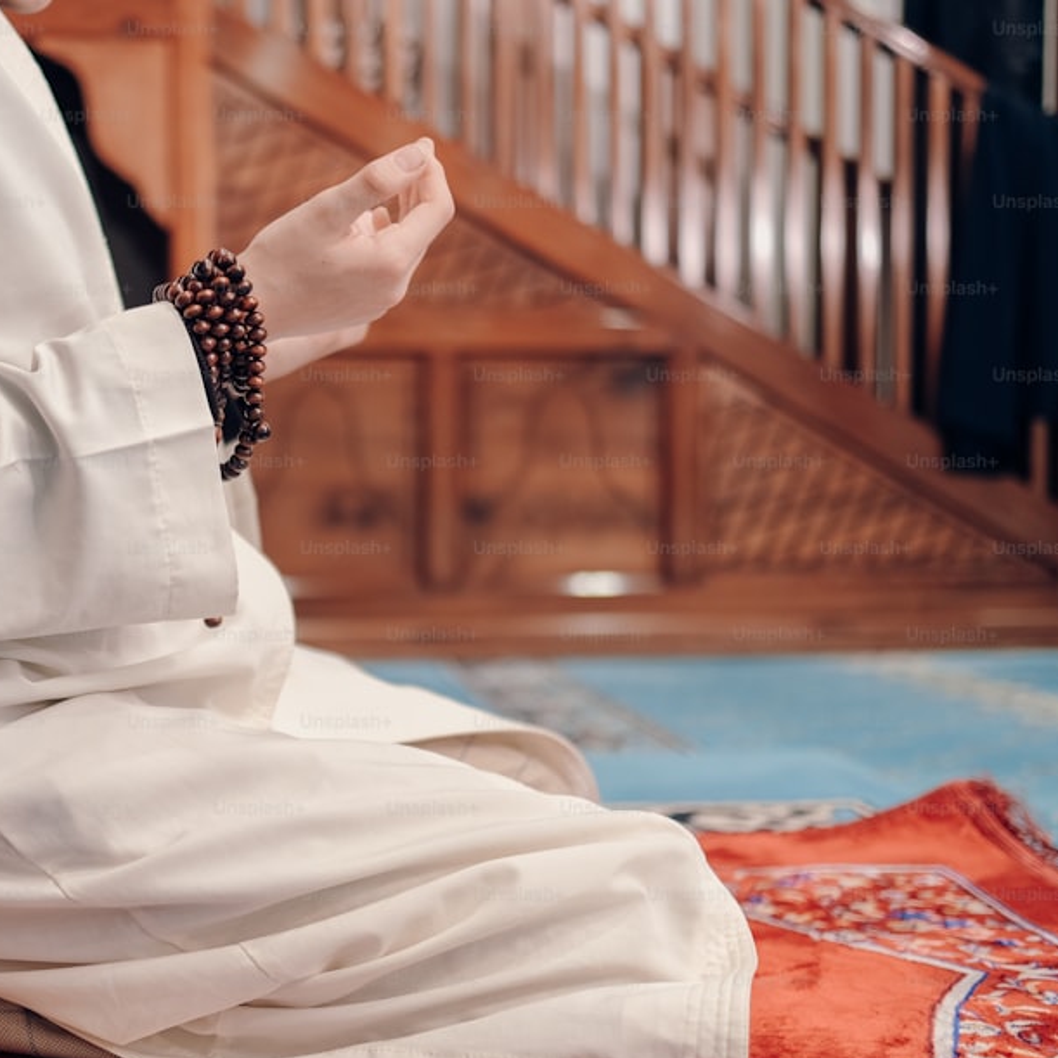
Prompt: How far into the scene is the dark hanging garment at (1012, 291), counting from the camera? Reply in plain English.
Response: From the look of it, the dark hanging garment at (1012, 291) is 463 cm from the camera.

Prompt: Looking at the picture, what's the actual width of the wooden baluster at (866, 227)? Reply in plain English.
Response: The estimated width of the wooden baluster at (866, 227) is 5 cm.

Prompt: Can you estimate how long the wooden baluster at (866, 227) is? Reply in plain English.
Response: At its longest, the wooden baluster at (866, 227) measures roughly 65 cm.

